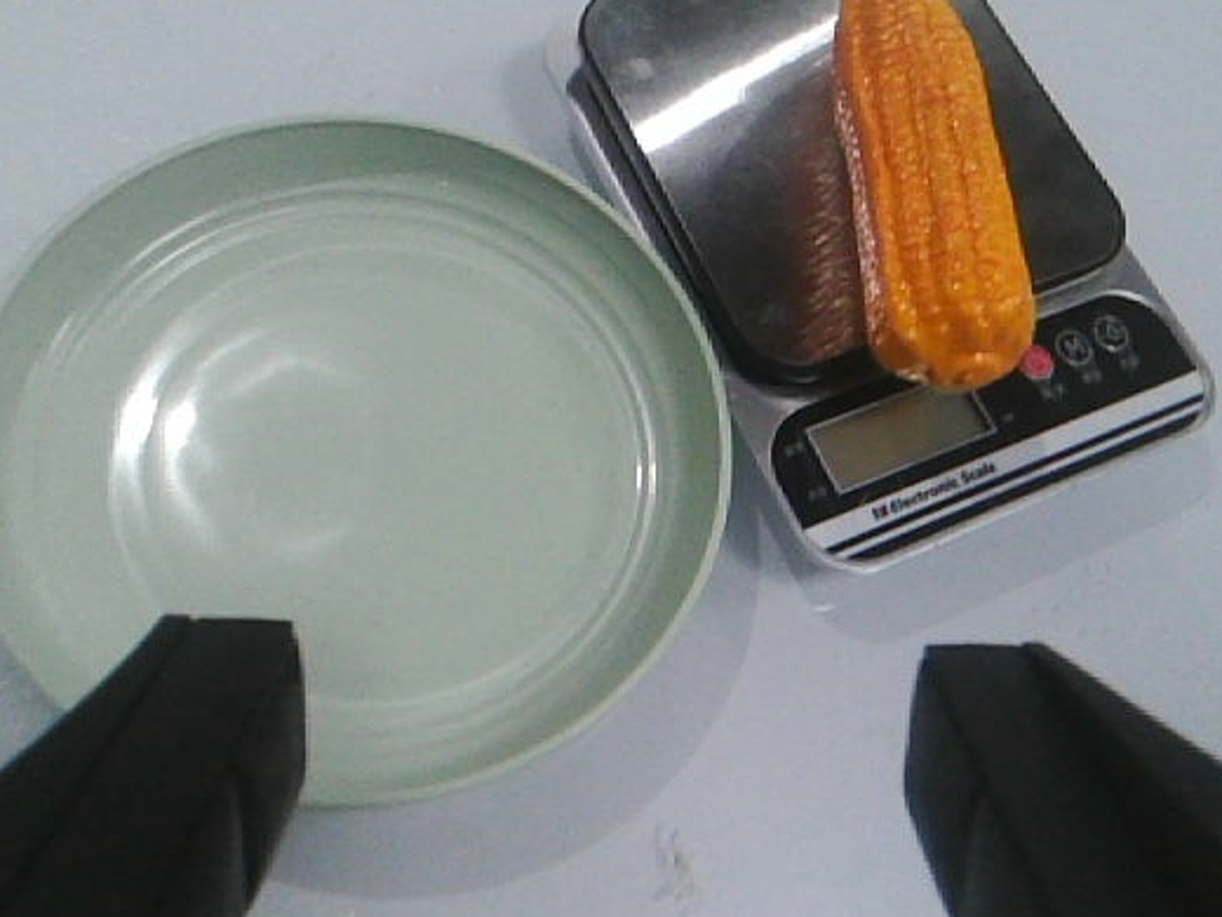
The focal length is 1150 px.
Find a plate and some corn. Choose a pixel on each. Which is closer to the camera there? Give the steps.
Plate: at (353, 379), depth ≈ 32.9 cm
Corn: at (950, 306), depth ≈ 29.1 cm
Comparison: 29.1 < 32.9
Closer to the camera: corn
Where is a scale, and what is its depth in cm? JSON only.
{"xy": [694, 74], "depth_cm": 35.0}
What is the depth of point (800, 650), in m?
0.326
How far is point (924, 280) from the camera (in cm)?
29.4
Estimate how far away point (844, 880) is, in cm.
30.5
